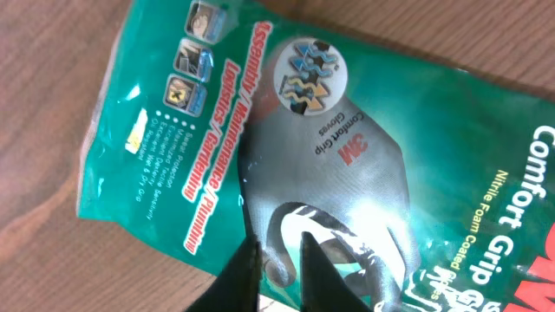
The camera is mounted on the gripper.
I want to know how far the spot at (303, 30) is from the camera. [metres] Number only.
0.125
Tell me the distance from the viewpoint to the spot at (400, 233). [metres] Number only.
0.121
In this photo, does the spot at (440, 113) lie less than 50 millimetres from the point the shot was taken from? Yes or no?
no
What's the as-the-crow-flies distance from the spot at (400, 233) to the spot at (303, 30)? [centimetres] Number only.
9.8
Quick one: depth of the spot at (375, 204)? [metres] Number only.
0.120
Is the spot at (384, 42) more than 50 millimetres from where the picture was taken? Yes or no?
yes
